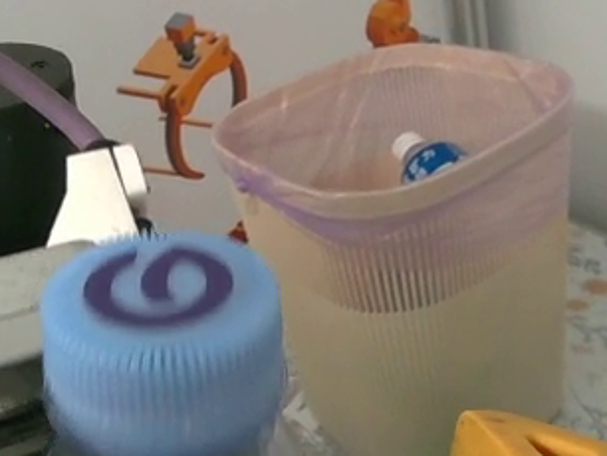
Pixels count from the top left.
**Question:** Say how far the spot at pixel (421,175) is from the spot at pixel (199,227). (Unit: mm) Leave out the unit.
**Answer:** 314

**Question:** Say how far the spot at pixel (92,6) is from the spot at pixel (306,217). (Unit: mm) Leave out the unit.
**Answer:** 363

**Question:** Say how far the spot at pixel (516,369) is from the spot at pixel (550,338). (Unit: mm) Leave out the unit.
**Answer:** 46

**Question:** From where this photo was taken, how far away is the spot at pixel (516,369)? (Unit: mm) Leave out the unit.
**Answer:** 622

**Question:** So how far away from us is the spot at pixel (92,6) in this picture? (Unit: mm) Leave out the unit.
**Answer:** 745

